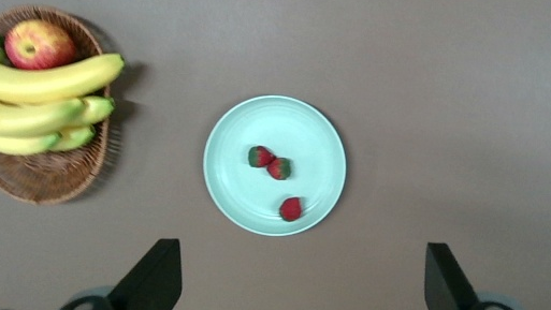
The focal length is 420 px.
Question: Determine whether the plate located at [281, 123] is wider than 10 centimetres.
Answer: Yes.

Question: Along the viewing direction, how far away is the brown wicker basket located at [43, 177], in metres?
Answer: About 0.610 metres.

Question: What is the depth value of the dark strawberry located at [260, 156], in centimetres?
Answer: I'd say 57.2 centimetres.

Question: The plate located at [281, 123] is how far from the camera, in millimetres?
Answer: It's 596 millimetres away.

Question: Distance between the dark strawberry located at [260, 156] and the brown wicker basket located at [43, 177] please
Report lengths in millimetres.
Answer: I'd say 332 millimetres.

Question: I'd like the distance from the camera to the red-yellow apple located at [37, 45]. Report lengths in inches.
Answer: It's roughly 21.0 inches from the lens.

